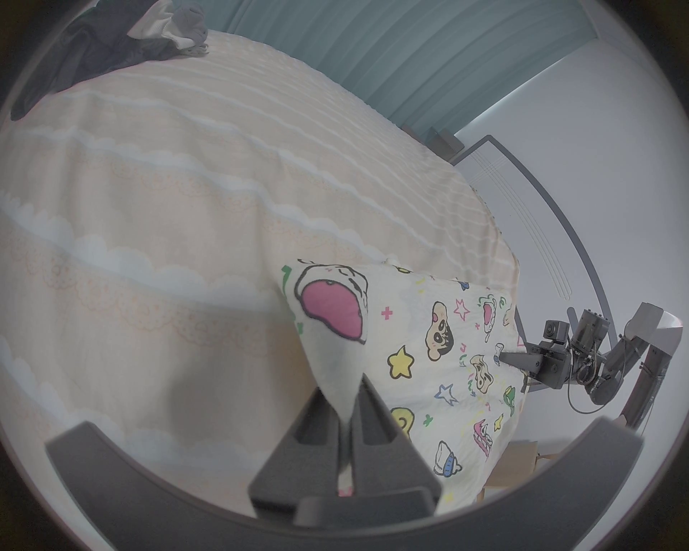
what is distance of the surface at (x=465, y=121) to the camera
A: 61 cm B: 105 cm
B: 105 cm
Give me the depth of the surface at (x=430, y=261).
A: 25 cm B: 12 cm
A: 25 cm
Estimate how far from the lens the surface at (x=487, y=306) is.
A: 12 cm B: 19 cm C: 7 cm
B: 19 cm
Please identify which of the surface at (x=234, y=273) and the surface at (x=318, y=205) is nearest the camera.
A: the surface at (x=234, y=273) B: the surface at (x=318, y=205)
A: the surface at (x=234, y=273)
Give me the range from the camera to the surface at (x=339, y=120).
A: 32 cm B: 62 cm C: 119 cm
A: 32 cm
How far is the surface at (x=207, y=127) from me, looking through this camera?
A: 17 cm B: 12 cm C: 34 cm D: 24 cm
B: 12 cm
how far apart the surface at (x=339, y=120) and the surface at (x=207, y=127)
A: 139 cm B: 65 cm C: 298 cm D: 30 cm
D: 30 cm
